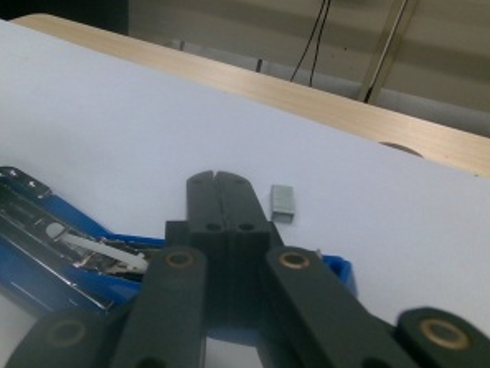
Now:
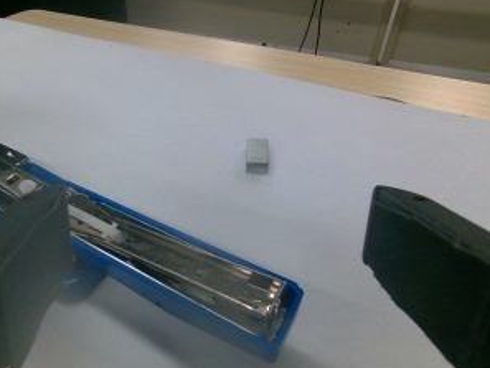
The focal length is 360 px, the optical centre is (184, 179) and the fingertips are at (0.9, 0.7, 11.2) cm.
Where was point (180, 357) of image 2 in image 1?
out of view
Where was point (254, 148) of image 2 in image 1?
[280, 196]
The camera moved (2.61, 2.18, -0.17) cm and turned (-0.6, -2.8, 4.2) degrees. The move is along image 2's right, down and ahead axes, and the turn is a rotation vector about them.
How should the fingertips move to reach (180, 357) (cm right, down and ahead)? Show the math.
Same point in image 1: out of view, so can't triangulate
Depth by eye ≈ 13.5 cm
Right of the camera = (x - centre x) · depth / focal length = (180 - 184) · 13.5 / 360 = -0.1 cm
Down from the camera = (y - centre y) · depth / focal length = (357 - 179) · 13.5 / 360 = 6.7 cm
Offset = (right, down, depth) - fingertips = (-0.1, 6.7, 13.5) - (0.9, 0.7, 11.2) = (-1.0, 6.0, 2.3) cm
Is that point where the fingertips would close? no
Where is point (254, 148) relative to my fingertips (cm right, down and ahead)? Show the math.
Same point in image 1: (280, 196)
Lens distortion: small
Without the rotation = (280, 196) rotated by (0.6, 2.8, -4.2) degrees = (300, 185)
Shift in x = 300 - 254 = 46 px
Pixels from centre = 300 - 184 = 116 px
Depth = (focal length · move right - pixels from centre · move ahead) / shift = (360 · 2.61 - 116 · (-0.17)) / 46 = (939.6 - (-19.72)) / 46 = 959.32 / 46 = 20.9 cm
Right of the camera = (x - centre x) · depth / focal length = (254 - 184) · 20.9 / 360 = 4.1 cm
Down from the camera = (y - centre y) · depth / focal length = (148 - 179) · 20.9 / 360 = -1.8 cm
Offset = (right, down, depth) - fingertips = (4.1, -1.8, 20.9) - (0.9, 0.7, 11.2) = (3.2, -2.5, 9.7) cm
Is that point where the fingertips would close? no
